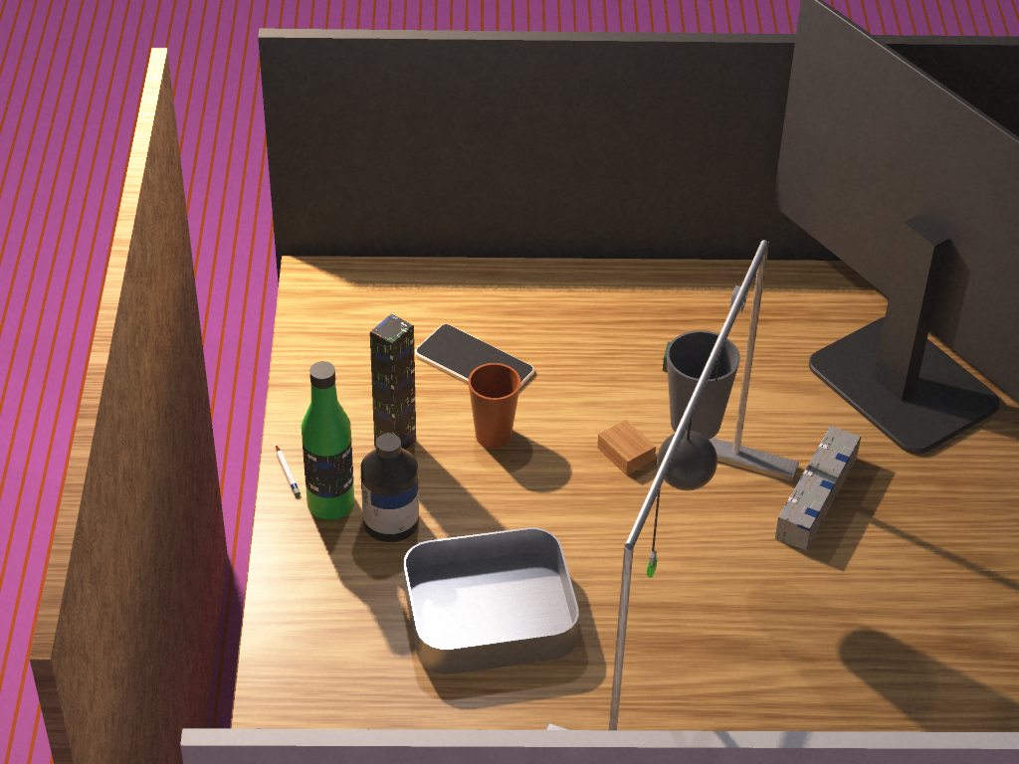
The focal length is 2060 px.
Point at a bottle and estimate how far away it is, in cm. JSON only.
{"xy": [327, 448], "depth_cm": 247.7}
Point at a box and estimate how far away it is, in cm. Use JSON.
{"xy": [393, 379], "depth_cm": 254.4}
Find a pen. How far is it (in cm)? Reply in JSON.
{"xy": [288, 472], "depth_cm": 261.4}
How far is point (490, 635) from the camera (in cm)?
243.7
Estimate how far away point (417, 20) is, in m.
4.494
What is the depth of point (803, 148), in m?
2.719
